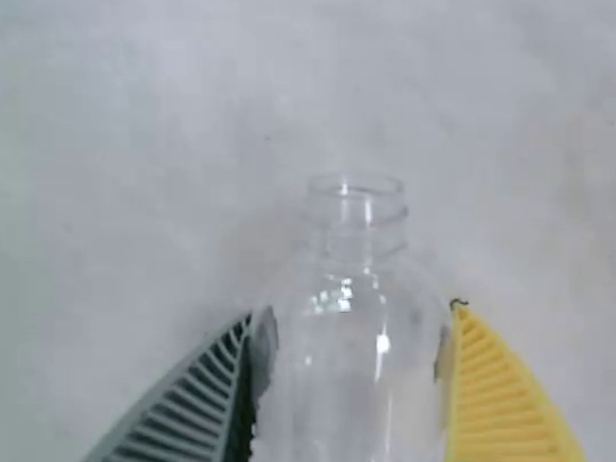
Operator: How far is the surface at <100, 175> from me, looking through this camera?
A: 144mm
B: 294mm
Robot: A
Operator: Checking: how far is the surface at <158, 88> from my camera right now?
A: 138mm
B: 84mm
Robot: A
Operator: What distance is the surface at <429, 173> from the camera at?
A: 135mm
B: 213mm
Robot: A
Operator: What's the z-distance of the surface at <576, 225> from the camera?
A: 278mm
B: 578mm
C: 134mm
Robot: C
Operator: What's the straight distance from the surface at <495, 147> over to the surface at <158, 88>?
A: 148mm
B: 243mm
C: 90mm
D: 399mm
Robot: C
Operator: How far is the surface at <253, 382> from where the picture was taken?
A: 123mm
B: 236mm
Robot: A
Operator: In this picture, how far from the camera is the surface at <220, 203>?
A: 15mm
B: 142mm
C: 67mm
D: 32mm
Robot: B
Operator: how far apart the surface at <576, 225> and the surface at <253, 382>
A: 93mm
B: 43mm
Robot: A
